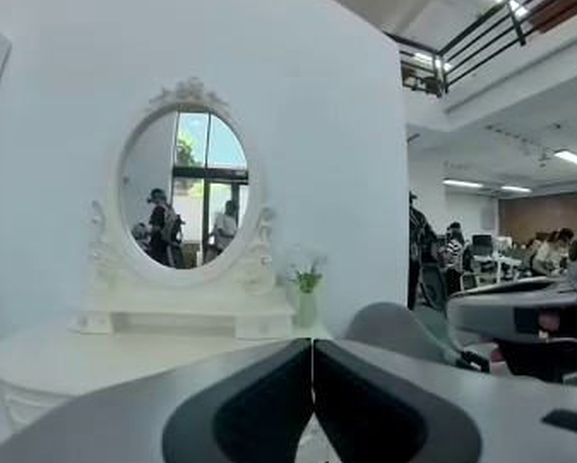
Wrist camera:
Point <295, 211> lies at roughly ninety-four centimetres from the camera.
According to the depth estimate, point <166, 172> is eighty-seven centimetres from the camera.
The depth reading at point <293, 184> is ninety-four centimetres.
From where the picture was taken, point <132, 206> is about eighty-five centimetres away.
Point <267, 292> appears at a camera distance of eighty-nine centimetres.
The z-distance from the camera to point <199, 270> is eighty-five centimetres.
